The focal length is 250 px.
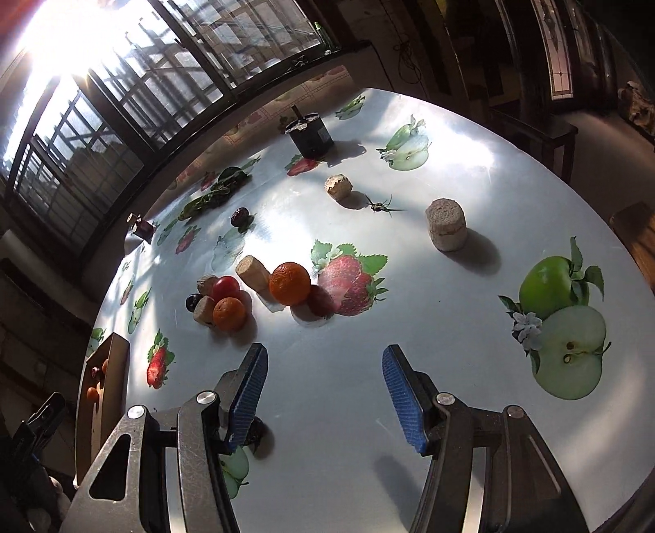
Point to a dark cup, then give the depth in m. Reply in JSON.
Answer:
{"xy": [311, 135], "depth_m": 0.343}

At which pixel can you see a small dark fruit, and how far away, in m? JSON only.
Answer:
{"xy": [256, 433], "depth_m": 0.160}

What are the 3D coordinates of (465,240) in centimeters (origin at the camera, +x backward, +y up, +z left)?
(-16.4, 3.2, -10.5)

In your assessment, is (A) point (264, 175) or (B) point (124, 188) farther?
(B) point (124, 188)

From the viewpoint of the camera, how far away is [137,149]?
1.068 m

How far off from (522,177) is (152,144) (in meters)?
1.716

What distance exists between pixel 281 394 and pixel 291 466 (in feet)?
0.185

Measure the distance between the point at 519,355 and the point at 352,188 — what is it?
237 millimetres

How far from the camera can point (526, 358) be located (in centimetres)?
10.7

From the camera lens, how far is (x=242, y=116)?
3.358 feet

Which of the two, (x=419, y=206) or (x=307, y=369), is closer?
(x=307, y=369)

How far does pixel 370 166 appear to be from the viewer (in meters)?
0.284

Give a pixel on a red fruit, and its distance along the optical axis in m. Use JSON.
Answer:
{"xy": [225, 287], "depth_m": 0.243}

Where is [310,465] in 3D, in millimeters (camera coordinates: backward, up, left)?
(-134, -120, 9)

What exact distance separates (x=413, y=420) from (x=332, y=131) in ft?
1.542

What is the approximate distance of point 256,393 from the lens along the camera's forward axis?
88mm

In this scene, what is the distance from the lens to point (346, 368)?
16.4cm

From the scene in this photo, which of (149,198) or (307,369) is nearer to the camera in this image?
(307,369)

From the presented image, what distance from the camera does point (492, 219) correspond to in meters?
0.161

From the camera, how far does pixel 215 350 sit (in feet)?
0.762
